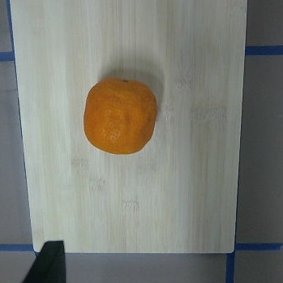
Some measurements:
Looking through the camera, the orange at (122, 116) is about 34.3 cm away.
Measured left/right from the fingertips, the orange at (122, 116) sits 3.6 cm to the left.
